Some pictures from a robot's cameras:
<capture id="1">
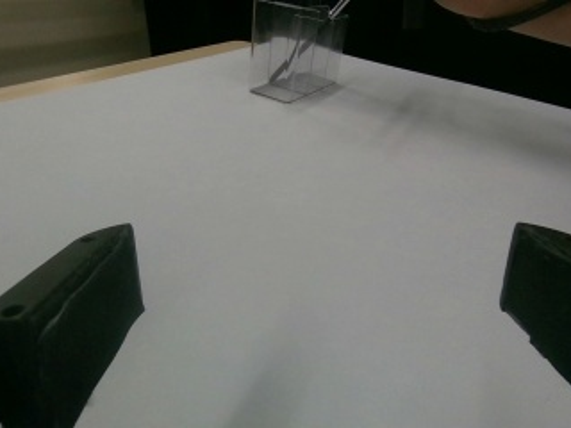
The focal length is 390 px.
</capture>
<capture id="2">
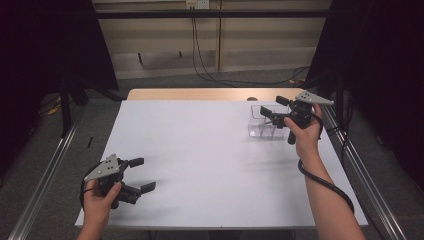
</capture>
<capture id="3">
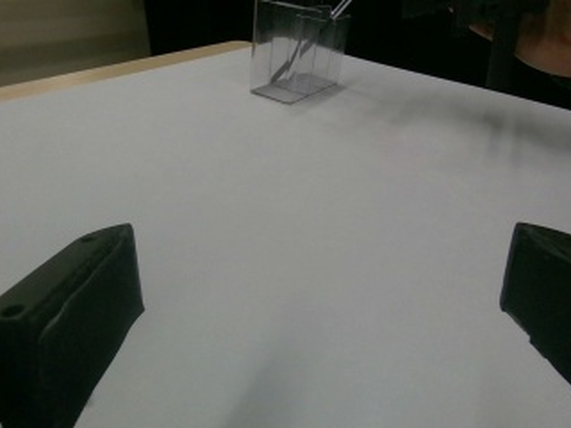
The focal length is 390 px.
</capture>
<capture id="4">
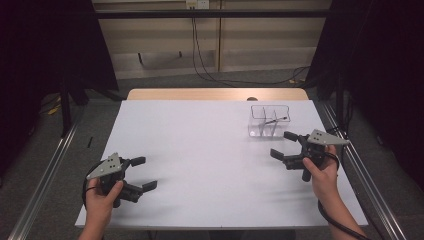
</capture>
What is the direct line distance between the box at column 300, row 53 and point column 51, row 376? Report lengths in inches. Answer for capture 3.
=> 16.1
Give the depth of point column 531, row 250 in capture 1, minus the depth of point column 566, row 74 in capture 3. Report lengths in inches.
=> -12.4
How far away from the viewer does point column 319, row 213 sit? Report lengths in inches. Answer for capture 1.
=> 10.8
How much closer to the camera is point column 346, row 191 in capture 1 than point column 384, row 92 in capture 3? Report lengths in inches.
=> 8.4
